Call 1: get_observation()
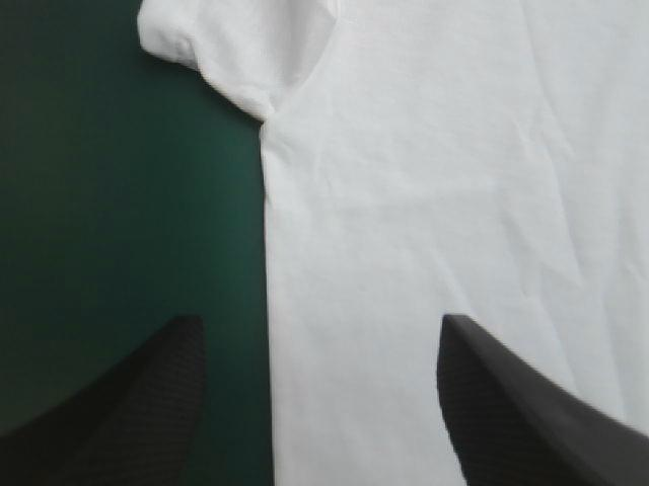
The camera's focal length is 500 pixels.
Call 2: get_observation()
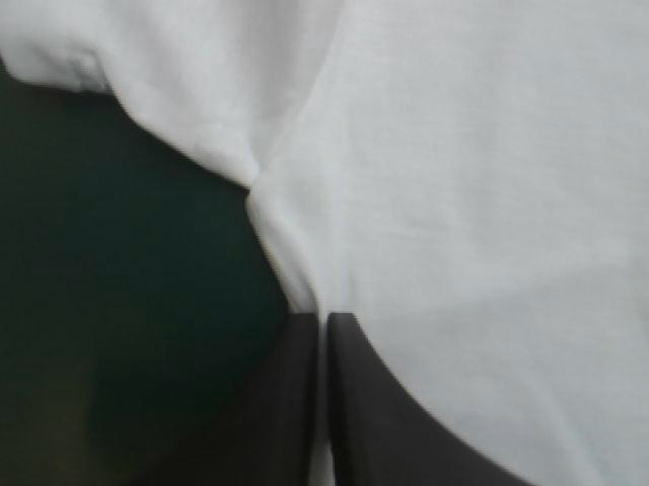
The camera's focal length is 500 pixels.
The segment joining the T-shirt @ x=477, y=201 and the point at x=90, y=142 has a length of 9.8 cm.
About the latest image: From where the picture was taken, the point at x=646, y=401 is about 12.8 cm away.
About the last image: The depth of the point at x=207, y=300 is 12.3 cm.
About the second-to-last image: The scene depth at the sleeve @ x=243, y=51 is 21.2 cm.
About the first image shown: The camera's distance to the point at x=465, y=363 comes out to 10.1 cm.
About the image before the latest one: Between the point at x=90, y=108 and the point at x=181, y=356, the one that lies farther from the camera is the point at x=90, y=108.
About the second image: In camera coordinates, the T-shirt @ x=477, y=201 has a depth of 13.0 cm.
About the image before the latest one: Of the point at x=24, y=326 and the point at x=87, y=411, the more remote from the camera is the point at x=24, y=326.
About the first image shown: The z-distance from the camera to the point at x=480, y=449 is 9.5 cm.
